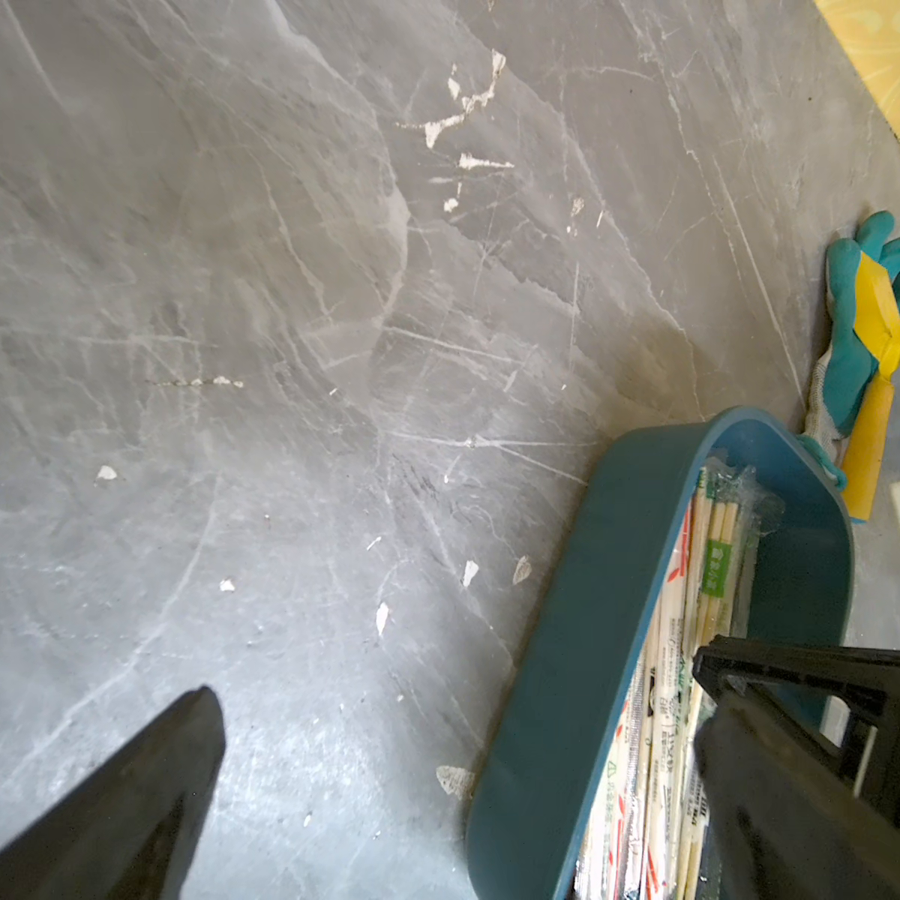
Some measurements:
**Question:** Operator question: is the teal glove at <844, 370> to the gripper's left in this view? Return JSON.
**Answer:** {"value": false}

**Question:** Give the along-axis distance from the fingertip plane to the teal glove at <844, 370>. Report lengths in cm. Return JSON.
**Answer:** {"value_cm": 29.5}

